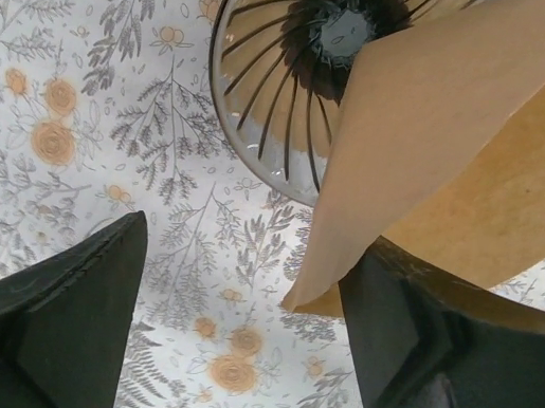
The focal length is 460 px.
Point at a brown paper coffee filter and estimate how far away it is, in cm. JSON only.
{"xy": [512, 99], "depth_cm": 9.4}
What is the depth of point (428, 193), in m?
0.101
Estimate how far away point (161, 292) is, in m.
0.409
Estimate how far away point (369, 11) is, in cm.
20.3
